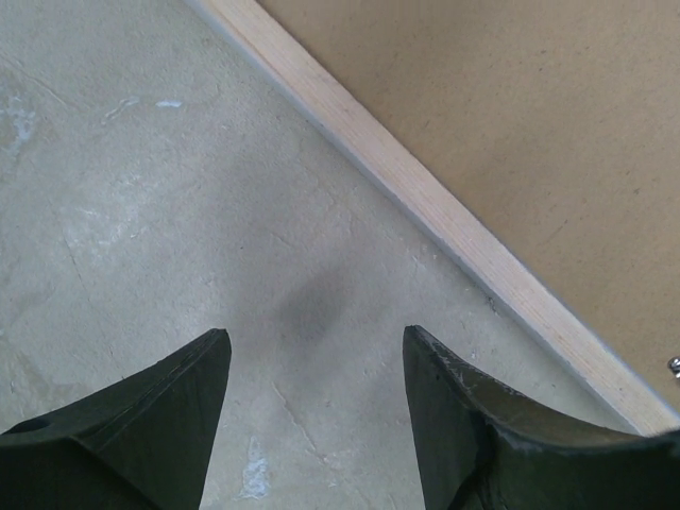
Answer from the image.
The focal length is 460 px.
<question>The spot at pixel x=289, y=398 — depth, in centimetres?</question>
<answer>Approx. 19.5 centimetres</answer>
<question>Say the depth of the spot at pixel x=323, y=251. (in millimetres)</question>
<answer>Approx. 187 millimetres</answer>
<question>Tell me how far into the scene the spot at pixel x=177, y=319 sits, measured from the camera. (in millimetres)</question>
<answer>Approx. 187 millimetres</answer>
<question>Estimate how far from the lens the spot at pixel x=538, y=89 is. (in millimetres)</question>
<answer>Approx. 184 millimetres</answer>
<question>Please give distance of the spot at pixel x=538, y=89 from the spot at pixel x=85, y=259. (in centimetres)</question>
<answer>Approx. 19.5 centimetres</answer>
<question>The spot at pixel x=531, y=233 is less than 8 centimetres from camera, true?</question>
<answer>No</answer>
